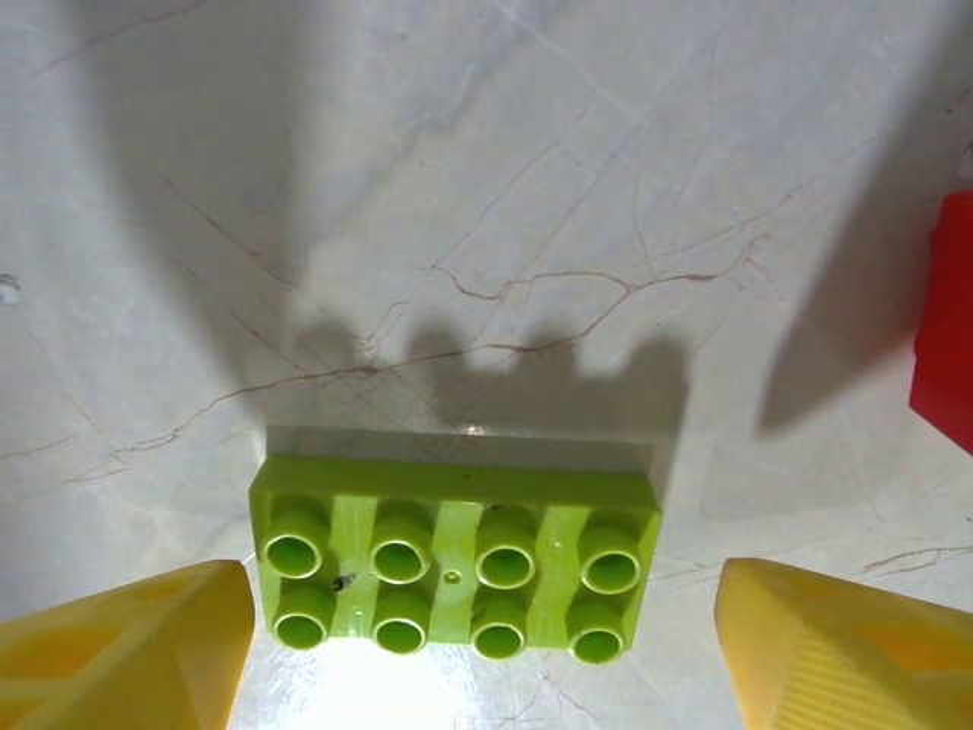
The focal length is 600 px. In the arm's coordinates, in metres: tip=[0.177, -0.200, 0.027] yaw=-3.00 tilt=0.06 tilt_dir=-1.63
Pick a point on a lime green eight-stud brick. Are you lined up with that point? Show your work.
Lime green eight-stud brick: at (456, 555)
Going straight down, the gripper lands at: (482, 590)
Error right in the picture ≈ -0.004 m
Error up in the picture ≈ 0.005 m
Picture right, in the arm's axes = (cos(yaw), sin(yaw)) = (cos(-3.00), sin(-3.00)) = (-0.990, -0.141)
Picture up, in the arm's axes = (-sin(yaw), cos(yaw)) = (0.141, -0.990)
Move = error right × picture right + error up × picture up = -0.004 × (-0.990, -0.141) + 0.005 × (0.141, -0.990) = (0.005, -0.004) m
New position = tip + move = (0.177, -0.200) + (0.005, -0.004) = (0.182, -0.204) m
Length of the move = √(0.005² + (-0.004)²) = 0.006 m
Lined up (within 0.02 m)? 0.006 < 0.02, so yes
